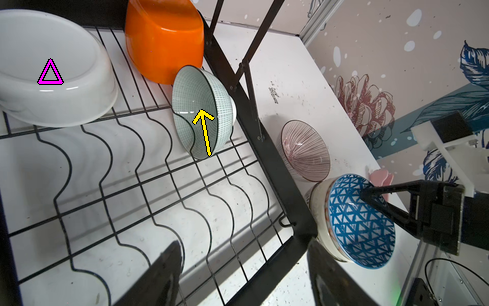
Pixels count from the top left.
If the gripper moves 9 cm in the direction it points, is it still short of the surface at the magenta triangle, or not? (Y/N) Y
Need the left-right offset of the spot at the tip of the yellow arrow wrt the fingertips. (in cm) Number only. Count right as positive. -5.6
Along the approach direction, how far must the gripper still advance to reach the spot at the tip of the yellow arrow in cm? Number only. 17.8
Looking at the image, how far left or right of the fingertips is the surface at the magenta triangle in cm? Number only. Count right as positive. -17.9
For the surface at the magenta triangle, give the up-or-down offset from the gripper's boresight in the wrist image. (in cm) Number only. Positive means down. -7.6
